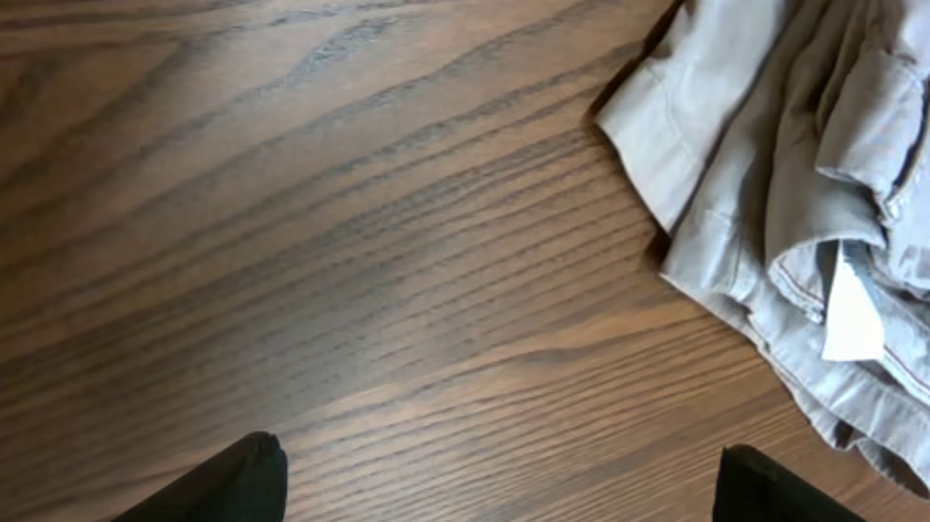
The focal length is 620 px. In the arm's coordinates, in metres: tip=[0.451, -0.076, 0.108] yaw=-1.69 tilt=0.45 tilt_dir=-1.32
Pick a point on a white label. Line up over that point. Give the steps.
White label: pixel (853, 320)
Going straight down, the gripper lands at: (354, 257)
Gap right in the picture ≈ 0.197 m
Gap up in the picture ≈ -0.042 m
Picture right, in the arm's axes = (cos(yaw), sin(yaw)) = (cos(-1.69), sin(-1.69)) = (-0.119, -0.993)
Picture up, in the arm's axes = (-sin(yaw), cos(yaw)) = (0.993, -0.119)
Move = gap right × picture right + gap up × picture up = 0.197 × (-0.119, -0.993) + (-0.042) × (0.993, -0.119) = (-0.065, -0.191) m
New position = tip + move = (0.451, -0.076) + (-0.065, -0.191) = (0.386, -0.267) m
Distance to move = √((-0.065)² + (-0.191)²) = 0.202 m
Already lined up (within 0.02 m)? 0.202 ≥ 0.02, so no
